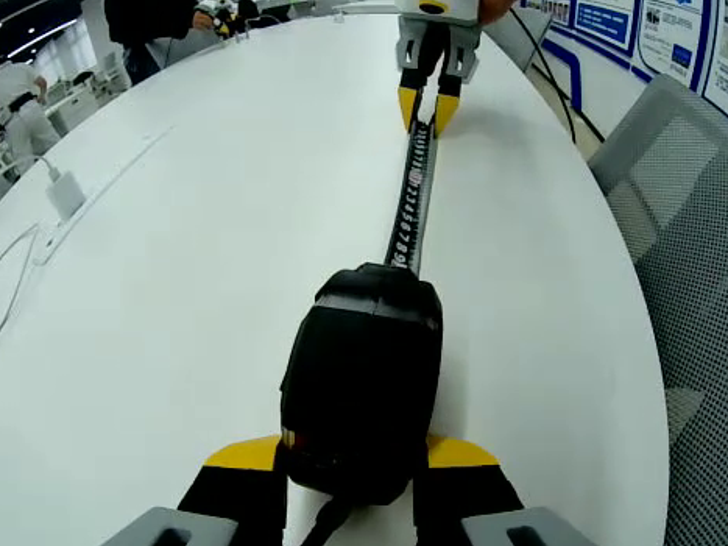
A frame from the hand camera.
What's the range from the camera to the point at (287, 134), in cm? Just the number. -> 34.6
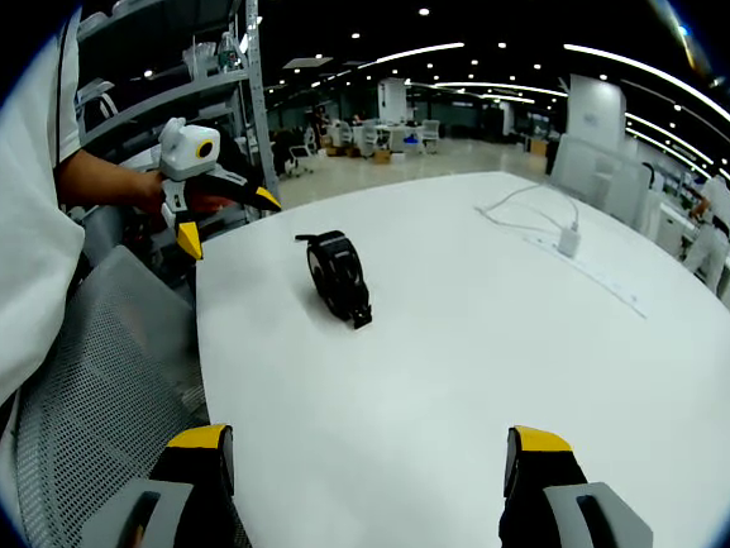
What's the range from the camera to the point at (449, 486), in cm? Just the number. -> 14.5
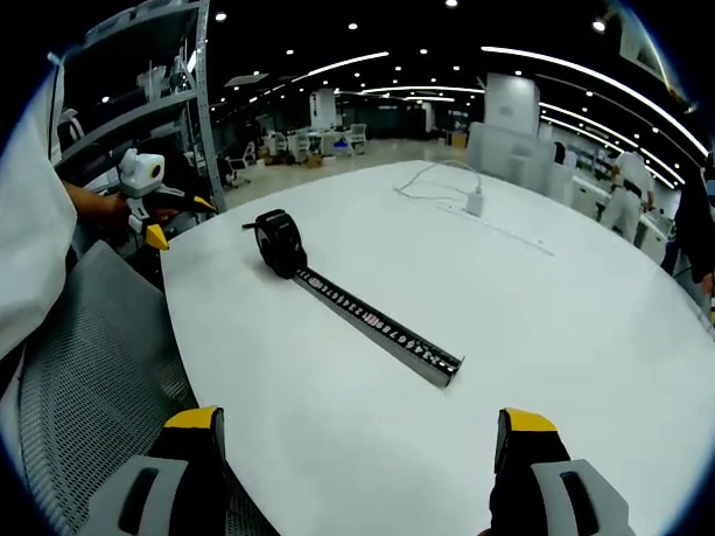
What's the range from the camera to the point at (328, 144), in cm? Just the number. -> 374.0
